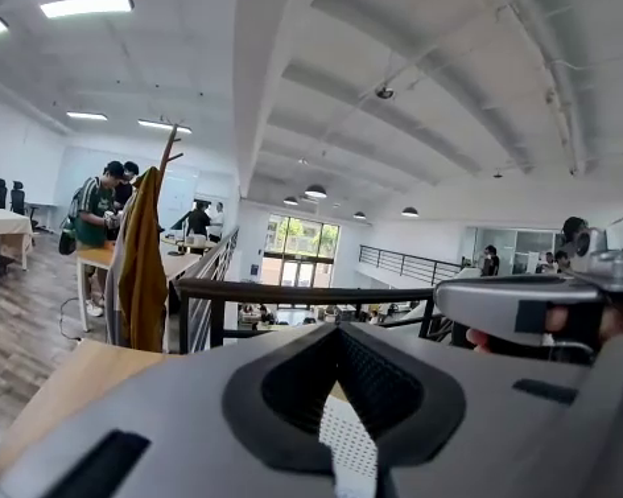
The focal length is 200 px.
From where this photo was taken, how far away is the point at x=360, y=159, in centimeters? 495 cm
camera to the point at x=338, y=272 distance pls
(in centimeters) 660 cm
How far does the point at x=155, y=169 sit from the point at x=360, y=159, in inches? 201 in
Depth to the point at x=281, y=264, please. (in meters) 6.43 m
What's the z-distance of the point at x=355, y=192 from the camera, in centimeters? 637 cm
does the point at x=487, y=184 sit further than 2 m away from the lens Yep
